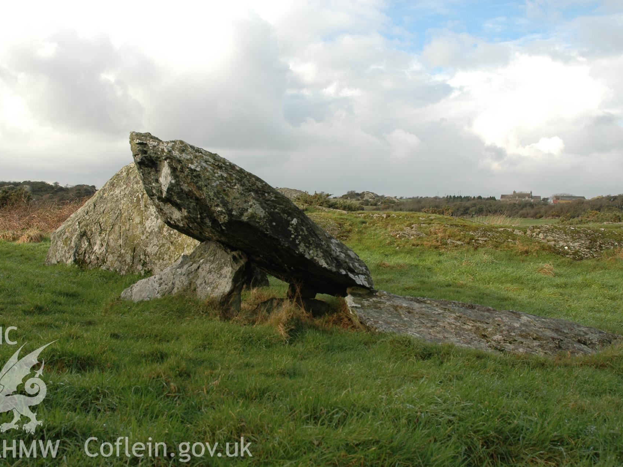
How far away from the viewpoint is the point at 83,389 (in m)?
4.34

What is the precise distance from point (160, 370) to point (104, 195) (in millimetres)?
10523

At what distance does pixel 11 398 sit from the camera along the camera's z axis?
4.00 meters

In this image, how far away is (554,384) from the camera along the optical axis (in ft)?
19.4

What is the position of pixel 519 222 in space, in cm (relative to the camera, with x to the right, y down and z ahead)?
(1246, -66, 2761)

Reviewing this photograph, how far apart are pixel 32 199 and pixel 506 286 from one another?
27.5m

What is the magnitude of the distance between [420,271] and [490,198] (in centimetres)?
6801

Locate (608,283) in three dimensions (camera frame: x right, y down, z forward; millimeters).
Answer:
(9286, 1570, 14469)

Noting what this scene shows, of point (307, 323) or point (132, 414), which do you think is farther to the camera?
point (307, 323)

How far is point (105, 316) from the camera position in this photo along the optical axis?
820 centimetres

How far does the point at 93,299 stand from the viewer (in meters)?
9.69

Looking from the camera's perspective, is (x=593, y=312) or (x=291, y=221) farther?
(x=593, y=312)

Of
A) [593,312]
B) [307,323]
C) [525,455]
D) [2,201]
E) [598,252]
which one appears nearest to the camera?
[525,455]

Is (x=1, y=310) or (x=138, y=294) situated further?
(x=138, y=294)

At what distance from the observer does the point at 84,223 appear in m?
13.4

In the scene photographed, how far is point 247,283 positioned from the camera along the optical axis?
1070 centimetres

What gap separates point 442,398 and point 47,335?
507 cm

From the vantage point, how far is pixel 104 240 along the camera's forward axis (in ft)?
42.5

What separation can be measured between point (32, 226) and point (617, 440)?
74.0ft

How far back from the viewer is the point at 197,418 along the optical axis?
4035 mm

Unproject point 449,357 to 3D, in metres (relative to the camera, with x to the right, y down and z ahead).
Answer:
(2.02, 1.82, 6.72)

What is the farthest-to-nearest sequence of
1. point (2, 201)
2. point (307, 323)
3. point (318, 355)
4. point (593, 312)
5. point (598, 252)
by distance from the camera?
point (2, 201), point (598, 252), point (593, 312), point (307, 323), point (318, 355)

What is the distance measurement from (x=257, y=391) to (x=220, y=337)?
2.50 m
